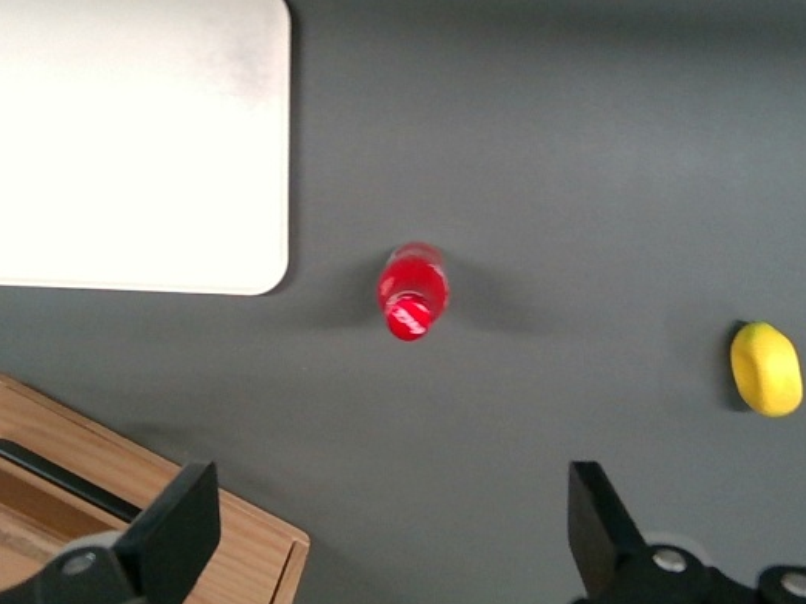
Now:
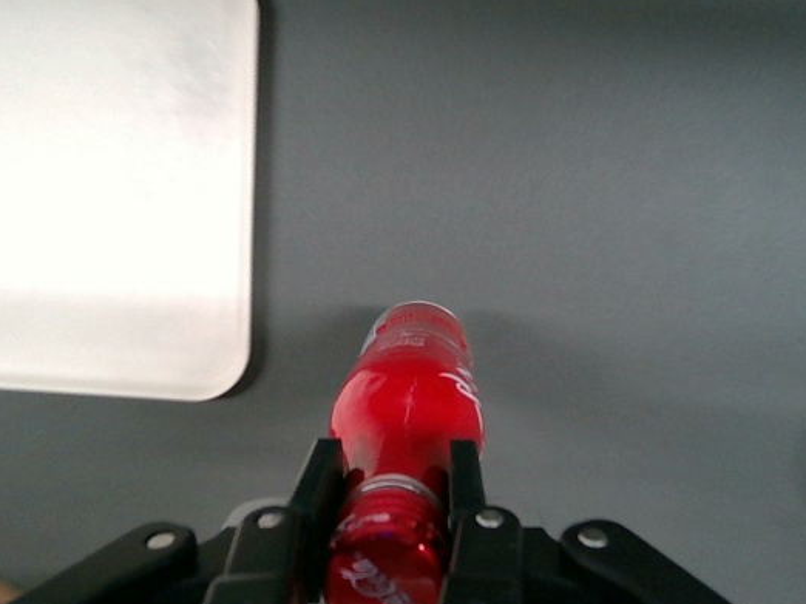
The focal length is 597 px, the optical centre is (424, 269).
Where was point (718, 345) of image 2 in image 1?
[612, 251]
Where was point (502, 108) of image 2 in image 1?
[460, 89]
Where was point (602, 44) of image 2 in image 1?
[528, 43]
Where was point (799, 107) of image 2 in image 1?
[663, 86]
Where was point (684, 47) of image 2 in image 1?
[584, 45]
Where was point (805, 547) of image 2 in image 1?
[674, 392]
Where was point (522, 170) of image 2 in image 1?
[474, 132]
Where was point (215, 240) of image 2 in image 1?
[262, 183]
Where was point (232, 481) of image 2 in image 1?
[276, 354]
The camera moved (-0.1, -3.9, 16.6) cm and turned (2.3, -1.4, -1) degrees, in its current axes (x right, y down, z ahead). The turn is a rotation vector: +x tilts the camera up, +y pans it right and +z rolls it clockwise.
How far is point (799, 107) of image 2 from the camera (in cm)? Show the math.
In image 1: (663, 86)
Lens distortion: small
Corrected for the turn = (663, 86) rotated by (-2.3, 1.4, 1) degrees = (680, 114)
Disparity in x = 680 - 799 = -119 px
Pixels from centre = 680 - 424 = 256 px
Depth = (focal length * move right - pixels from centre * move ahead) / disparity = (597 * (-0.1) - 256 * 16.6) / (-119) = (-59.7 - 4249.6) / (-119) = -4309.3 / (-119) = 36.2 cm
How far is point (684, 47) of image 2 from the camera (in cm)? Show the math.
In image 1: (584, 45)
Lens distortion: small
Corrected for the turn = (584, 45) rotated by (-2.3, 1.4, 1) degrees = (601, 73)
Disparity in x = 601 - 684 = -83 px
Pixels from centre = 601 - 424 = 177 px
Depth = (focal length * move right - pixels from centre * move ahead) / disparity = (597 * (-0.1) - 177 * 16.6) / (-83) = (-59.7 - 2938.2) / (-83) = -2997.9 / (-83) = 36.1 cm
